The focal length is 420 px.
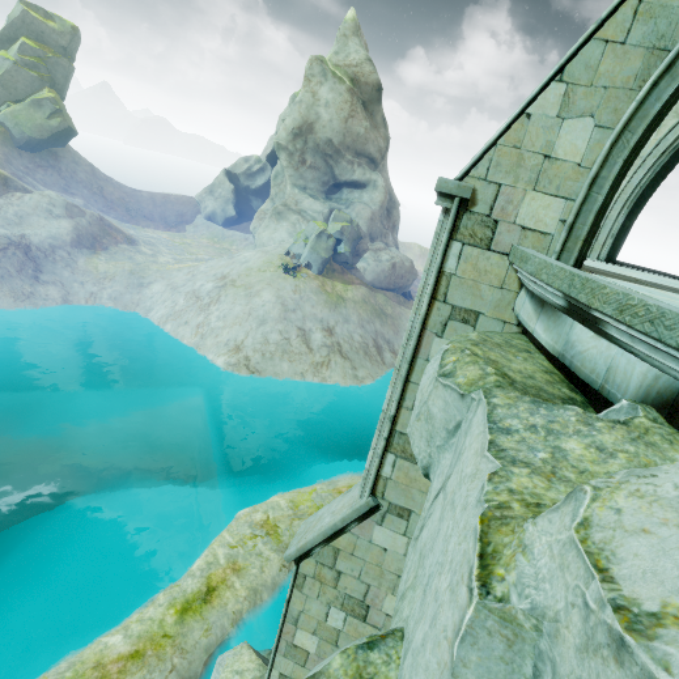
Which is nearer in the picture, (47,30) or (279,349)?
(279,349)

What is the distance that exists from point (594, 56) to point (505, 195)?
167cm

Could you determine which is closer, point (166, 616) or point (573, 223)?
point (573, 223)

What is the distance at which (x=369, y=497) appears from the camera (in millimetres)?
6682

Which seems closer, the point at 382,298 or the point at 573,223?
the point at 573,223

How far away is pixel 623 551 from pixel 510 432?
4.02ft

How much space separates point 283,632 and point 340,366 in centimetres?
2697

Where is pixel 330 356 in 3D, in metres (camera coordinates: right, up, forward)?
(-0.66, -1.27, 35.06)

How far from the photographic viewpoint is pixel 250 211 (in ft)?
206

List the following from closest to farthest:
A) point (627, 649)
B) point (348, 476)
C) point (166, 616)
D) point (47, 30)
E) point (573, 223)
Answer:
point (627, 649) → point (573, 223) → point (166, 616) → point (348, 476) → point (47, 30)

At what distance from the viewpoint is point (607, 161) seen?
14.5 feet

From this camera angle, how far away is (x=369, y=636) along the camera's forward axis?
2.50 meters

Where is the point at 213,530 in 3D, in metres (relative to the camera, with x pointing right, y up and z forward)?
(-5.53, -8.44, 19.73)

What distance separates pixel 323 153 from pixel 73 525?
40.6 meters

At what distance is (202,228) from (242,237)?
6362 mm

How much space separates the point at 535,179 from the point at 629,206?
6.29 metres

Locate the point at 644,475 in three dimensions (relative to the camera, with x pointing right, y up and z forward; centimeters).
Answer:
(114, -50, 153)

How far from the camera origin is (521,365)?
12.2 ft

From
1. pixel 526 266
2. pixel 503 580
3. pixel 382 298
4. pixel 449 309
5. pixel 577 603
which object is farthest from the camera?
pixel 382 298

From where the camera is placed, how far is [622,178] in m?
4.50

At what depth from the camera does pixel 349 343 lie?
36827 millimetres

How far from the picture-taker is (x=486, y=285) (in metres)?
5.28

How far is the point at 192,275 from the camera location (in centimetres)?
3974
